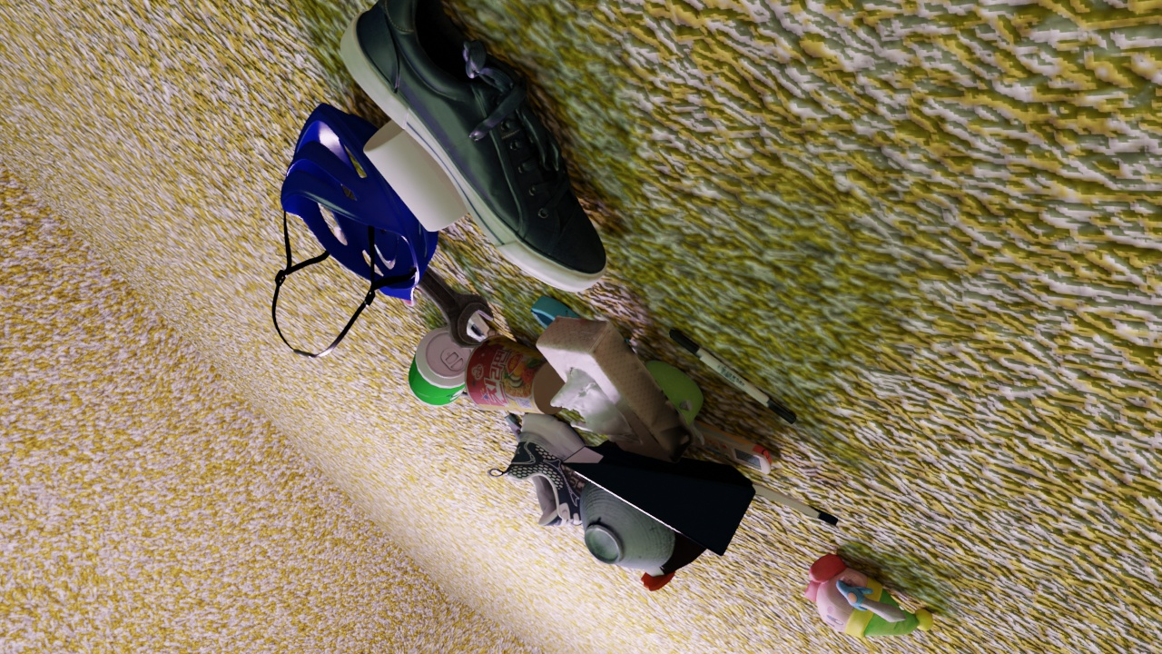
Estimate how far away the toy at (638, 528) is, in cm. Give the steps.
Opposite edges: (646, 456), (647, 588)
Physical size ≈ 17.2 cm
Size in the image = √((647 - 646)² + (588 - 456)²) = 132 px
Focal length ≈ 830 px
Distance = focal length · physical size / size in the image = 830 · 17.2 / 132 = 108.2 cm
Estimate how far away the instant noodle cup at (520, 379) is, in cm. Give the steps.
Opposite edges: (465, 381), (563, 381)
Physical size ≈ 12.3 cm
Size in the image = 563 - 465 = 98 px
Distance = focal length · physical size / size in the image = 830 · 12.3 / 98 = 104.2 cm
